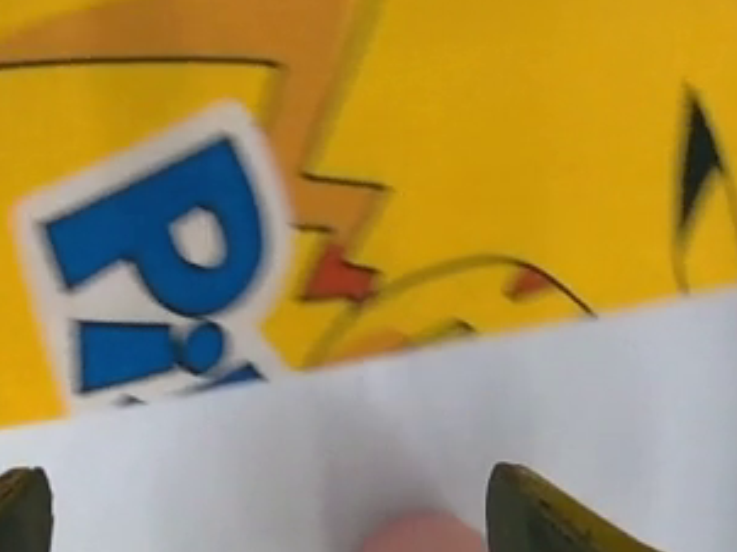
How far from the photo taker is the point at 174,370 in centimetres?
29.6

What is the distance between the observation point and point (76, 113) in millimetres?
266

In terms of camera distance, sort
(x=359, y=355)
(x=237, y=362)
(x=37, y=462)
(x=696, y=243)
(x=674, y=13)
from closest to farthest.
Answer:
1. (x=37, y=462)
2. (x=237, y=362)
3. (x=359, y=355)
4. (x=674, y=13)
5. (x=696, y=243)

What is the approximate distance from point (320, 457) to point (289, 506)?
0.020 metres

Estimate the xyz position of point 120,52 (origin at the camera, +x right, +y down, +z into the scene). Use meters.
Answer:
(-0.070, -0.063, 0.268)

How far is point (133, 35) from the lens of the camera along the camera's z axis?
269 mm

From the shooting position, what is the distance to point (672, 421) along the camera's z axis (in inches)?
15.75

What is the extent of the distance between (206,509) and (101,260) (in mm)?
93

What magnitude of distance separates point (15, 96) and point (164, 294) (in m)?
0.072

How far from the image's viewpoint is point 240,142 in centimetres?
29.0

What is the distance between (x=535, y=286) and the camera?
0.352 metres

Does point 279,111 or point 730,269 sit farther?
point 730,269

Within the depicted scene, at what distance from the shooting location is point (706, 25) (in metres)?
0.359

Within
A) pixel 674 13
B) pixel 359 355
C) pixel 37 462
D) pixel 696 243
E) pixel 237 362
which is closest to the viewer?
pixel 37 462

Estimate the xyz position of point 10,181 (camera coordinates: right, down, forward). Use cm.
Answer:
(-10.1, -2.7, 26.2)

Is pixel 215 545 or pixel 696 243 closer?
pixel 215 545

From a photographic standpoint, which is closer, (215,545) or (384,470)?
(215,545)

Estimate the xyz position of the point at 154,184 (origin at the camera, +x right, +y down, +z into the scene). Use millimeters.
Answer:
(-64, -27, 281)

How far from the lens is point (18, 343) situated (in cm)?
27.2

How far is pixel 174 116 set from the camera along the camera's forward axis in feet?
0.916

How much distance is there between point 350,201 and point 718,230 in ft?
0.519

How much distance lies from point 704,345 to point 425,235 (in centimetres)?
14.1
